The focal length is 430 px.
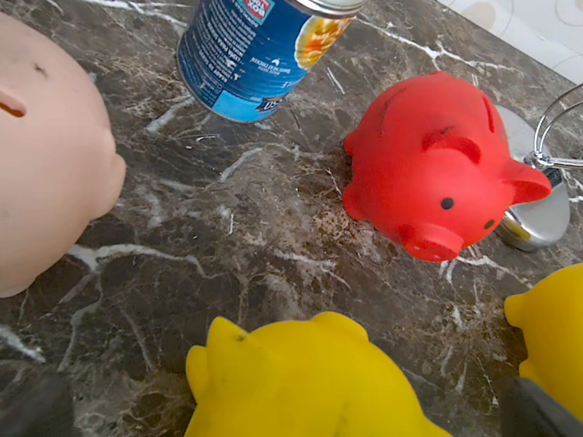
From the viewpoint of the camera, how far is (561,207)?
1.444ft

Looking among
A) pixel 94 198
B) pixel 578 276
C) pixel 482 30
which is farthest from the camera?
pixel 482 30

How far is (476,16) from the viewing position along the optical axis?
56.7cm

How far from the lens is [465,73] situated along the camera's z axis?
1.586ft

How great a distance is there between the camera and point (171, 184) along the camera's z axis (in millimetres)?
256

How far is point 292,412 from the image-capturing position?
158 millimetres

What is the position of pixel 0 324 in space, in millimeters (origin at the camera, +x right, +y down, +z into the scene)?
(-130, 43, 196)

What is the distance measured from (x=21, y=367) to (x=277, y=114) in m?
0.211

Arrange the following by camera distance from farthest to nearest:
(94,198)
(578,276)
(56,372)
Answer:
(578,276), (56,372), (94,198)

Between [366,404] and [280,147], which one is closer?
[366,404]

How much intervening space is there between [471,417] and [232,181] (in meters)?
0.226

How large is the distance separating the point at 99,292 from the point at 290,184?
0.139 metres

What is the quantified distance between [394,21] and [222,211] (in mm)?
305

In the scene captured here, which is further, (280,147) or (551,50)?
(551,50)

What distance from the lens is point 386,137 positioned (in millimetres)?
273

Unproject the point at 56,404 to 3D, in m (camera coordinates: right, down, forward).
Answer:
(-0.049, 0.035, 0.093)

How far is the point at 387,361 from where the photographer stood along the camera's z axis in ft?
0.615

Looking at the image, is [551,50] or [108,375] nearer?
[108,375]

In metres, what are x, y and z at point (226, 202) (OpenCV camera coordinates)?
(-0.042, -0.011, 0.273)

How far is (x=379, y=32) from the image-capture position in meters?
0.422

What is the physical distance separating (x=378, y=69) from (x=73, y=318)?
0.322 meters

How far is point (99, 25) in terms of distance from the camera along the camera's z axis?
0.867 feet

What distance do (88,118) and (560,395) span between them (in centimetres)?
35.1
